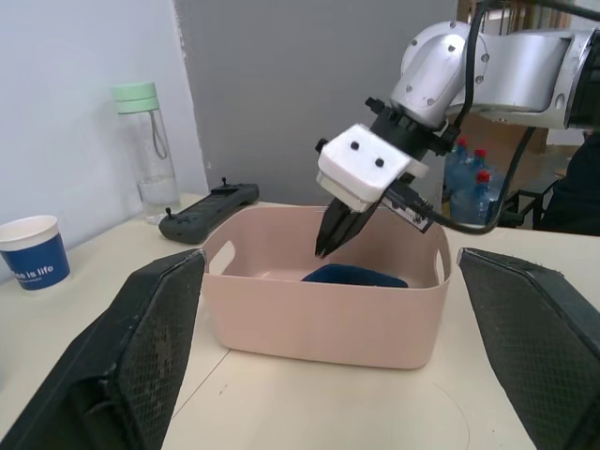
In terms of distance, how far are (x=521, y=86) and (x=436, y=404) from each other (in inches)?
9.79

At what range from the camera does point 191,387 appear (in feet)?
1.11

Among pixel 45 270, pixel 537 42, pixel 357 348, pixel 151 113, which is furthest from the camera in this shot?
pixel 151 113

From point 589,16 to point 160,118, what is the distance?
0.63 meters

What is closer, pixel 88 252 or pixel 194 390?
pixel 194 390

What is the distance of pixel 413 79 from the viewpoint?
270 mm

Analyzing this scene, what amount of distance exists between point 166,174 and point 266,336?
1.545 feet

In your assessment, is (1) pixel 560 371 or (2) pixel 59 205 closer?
(1) pixel 560 371

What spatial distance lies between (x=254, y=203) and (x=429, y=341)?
51.5cm

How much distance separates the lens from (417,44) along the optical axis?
282mm

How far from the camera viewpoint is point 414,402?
30.4 centimetres

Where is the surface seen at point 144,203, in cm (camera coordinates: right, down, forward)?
(-29.4, -3.8, 71.0)

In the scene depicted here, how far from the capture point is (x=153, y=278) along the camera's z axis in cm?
7.4

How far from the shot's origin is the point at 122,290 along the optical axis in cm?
7.1

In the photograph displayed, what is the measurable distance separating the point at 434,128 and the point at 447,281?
0.12m

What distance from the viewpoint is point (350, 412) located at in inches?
11.90

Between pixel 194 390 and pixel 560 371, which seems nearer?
pixel 560 371

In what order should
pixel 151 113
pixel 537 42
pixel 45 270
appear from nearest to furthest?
pixel 537 42, pixel 45 270, pixel 151 113

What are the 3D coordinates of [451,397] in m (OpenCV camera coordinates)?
(0.128, 0.144, 0.305)

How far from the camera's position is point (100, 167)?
670 millimetres

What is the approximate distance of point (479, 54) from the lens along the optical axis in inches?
10.10

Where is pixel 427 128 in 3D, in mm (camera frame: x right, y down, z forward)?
(98, -72, 280)

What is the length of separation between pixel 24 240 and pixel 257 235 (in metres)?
0.30
